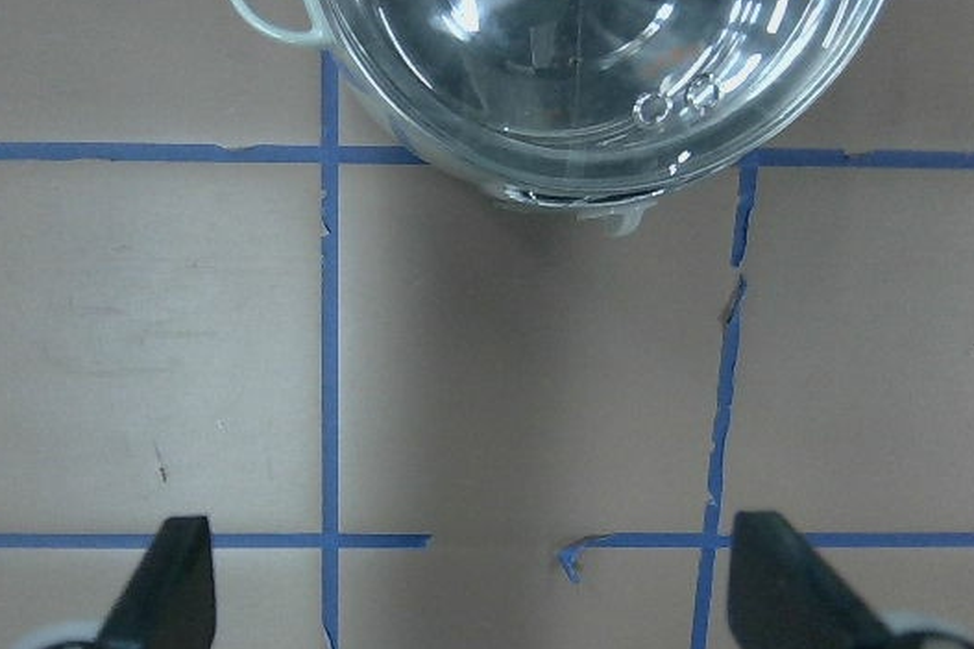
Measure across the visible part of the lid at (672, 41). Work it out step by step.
Physical size ≈ 21.2 cm
Opposite edges: (339, 41), (860, 41)
Size in the image = 860 - 339 = 521 px
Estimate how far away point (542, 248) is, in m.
0.497
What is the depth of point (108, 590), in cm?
54.0
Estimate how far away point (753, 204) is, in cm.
49.3
